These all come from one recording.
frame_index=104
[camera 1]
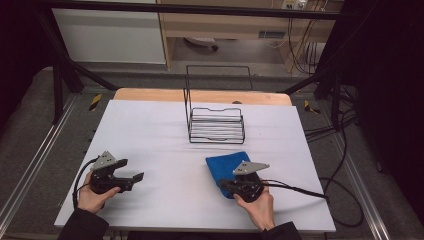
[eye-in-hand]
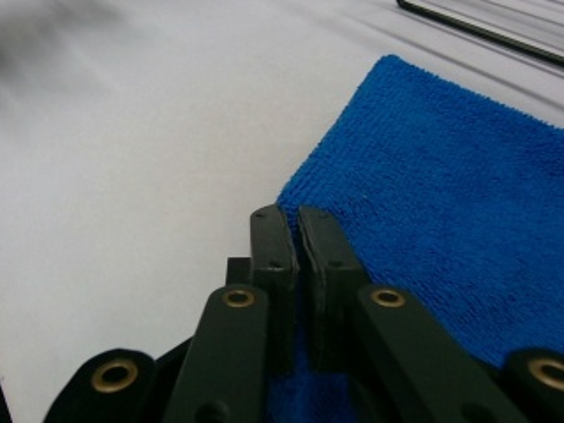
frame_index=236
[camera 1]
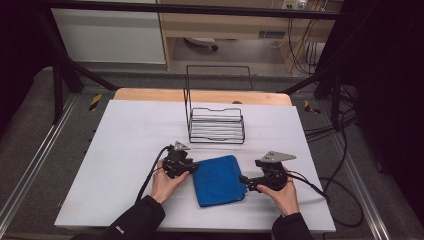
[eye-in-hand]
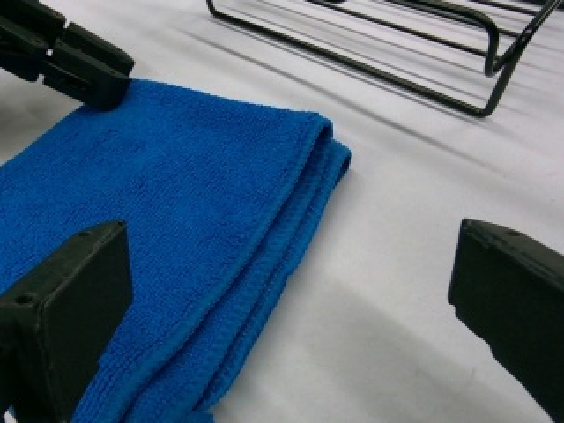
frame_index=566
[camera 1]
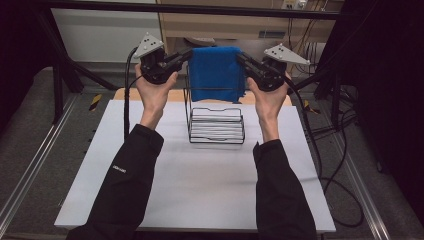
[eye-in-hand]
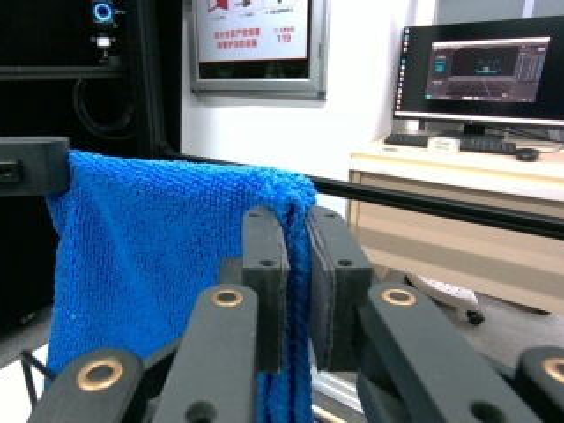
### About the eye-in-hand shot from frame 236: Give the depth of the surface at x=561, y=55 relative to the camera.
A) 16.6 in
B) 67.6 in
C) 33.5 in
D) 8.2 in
D)

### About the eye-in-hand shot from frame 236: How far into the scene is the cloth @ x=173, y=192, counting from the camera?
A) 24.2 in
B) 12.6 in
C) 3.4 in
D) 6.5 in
D)

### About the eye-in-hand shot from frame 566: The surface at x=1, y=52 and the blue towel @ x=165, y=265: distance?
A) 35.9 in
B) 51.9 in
B)

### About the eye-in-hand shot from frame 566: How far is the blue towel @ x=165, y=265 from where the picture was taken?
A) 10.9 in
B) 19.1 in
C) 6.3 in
C)

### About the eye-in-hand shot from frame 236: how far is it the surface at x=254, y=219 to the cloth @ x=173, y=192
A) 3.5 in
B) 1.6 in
B)

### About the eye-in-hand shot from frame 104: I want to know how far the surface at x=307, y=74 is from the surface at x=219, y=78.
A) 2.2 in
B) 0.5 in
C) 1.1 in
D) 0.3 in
A)

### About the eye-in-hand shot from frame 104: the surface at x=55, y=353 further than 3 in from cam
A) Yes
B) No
A)

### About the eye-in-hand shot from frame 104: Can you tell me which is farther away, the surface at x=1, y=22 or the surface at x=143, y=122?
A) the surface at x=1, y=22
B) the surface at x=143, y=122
A)

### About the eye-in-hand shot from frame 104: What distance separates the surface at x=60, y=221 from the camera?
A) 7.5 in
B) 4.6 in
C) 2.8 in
A)

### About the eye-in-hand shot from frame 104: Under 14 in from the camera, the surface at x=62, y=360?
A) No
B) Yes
B)

